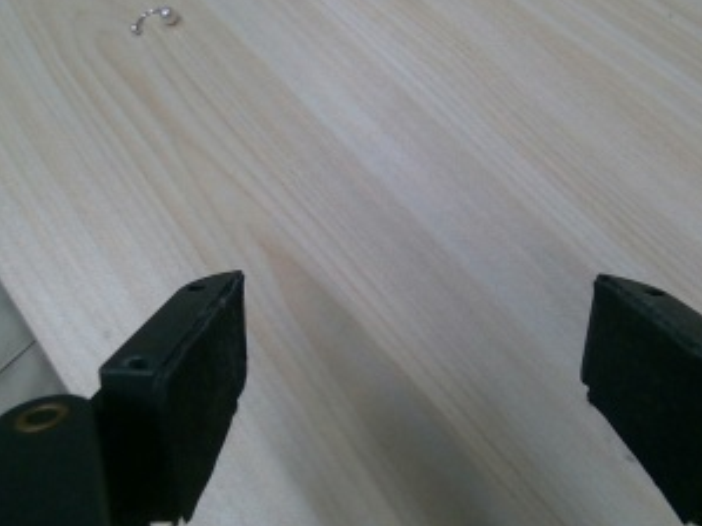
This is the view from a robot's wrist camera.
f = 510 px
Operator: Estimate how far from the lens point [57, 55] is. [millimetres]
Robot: about 181 millimetres
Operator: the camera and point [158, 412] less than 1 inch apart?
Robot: no
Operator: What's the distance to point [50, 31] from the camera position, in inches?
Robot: about 7.2 inches
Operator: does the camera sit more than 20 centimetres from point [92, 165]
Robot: no
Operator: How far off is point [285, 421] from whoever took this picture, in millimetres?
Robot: about 135 millimetres
